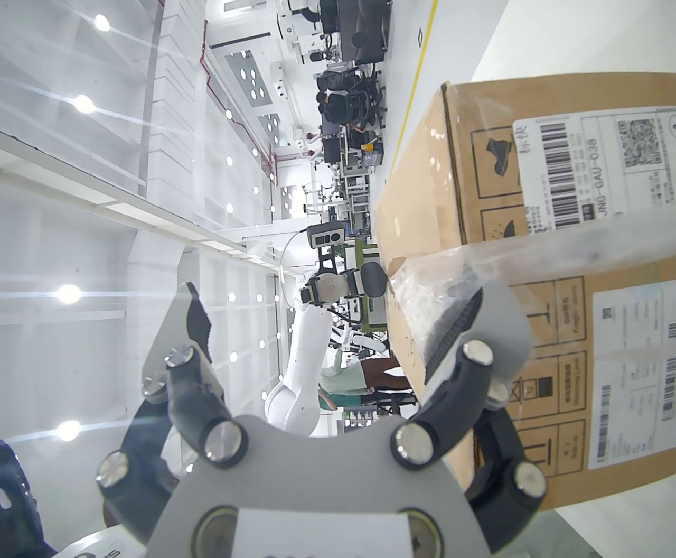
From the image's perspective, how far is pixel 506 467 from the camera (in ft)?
0.201

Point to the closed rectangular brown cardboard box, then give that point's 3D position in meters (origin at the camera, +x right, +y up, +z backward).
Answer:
(417, 180), at (0.061, 0.063, -0.174)

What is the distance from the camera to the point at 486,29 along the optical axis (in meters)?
1.305

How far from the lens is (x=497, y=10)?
1174mm

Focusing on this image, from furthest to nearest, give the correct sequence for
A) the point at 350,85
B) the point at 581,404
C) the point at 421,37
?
1. the point at 350,85
2. the point at 421,37
3. the point at 581,404

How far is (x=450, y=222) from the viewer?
0.129m

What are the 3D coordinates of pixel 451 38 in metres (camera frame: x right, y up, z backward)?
(0.918, 1.752, -1.740)

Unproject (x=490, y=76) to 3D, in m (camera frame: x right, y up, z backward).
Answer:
(0.218, 0.262, -0.314)

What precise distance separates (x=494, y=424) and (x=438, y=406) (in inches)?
1.03

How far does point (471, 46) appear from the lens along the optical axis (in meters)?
1.485

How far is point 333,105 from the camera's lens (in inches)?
167.21

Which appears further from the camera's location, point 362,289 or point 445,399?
point 362,289

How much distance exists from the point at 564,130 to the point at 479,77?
32.0 cm

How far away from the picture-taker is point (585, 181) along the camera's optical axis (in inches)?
4.52

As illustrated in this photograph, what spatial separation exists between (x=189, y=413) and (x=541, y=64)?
0.388 meters

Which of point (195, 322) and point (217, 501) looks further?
point (195, 322)

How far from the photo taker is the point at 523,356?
73 millimetres

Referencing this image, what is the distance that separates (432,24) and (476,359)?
303.5 cm
